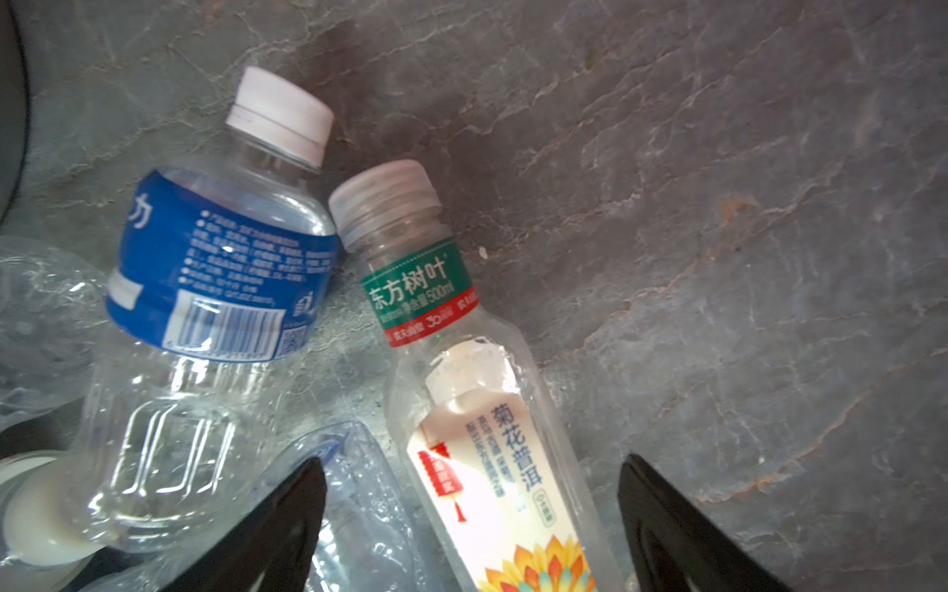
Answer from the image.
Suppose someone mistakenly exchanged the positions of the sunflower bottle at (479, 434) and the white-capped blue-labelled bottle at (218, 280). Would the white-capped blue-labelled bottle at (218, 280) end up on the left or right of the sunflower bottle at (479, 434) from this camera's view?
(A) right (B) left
A
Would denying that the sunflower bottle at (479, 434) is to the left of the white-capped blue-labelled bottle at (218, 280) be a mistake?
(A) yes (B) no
B
